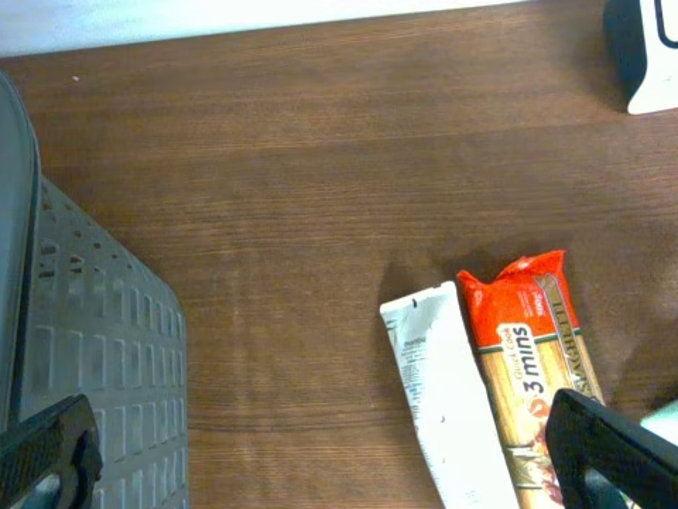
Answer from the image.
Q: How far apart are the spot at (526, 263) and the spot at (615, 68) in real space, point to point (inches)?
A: 9.3 in
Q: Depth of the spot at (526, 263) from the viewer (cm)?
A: 39.0 cm
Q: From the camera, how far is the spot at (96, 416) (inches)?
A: 8.6 in
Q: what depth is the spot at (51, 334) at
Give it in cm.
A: 18.5 cm
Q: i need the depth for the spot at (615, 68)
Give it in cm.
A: 45.9 cm
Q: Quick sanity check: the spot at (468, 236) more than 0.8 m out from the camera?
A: No
